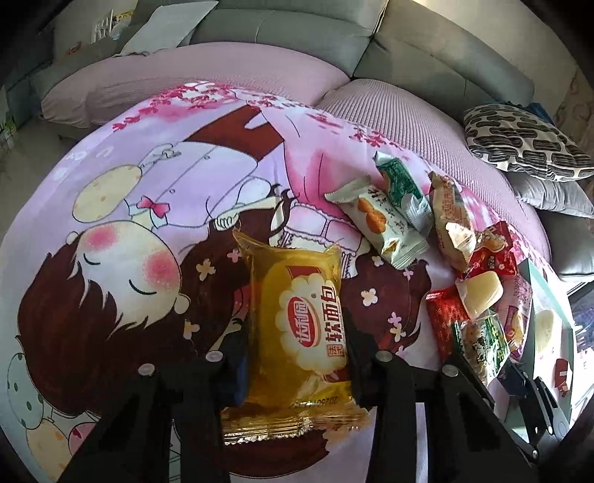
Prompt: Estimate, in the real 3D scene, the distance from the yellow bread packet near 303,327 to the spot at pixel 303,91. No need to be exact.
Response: Approximately 473 mm.

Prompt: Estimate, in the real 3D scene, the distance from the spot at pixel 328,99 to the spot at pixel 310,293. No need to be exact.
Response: Approximately 445 mm.

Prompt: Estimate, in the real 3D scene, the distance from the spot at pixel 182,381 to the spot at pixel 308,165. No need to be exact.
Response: Approximately 189 mm.

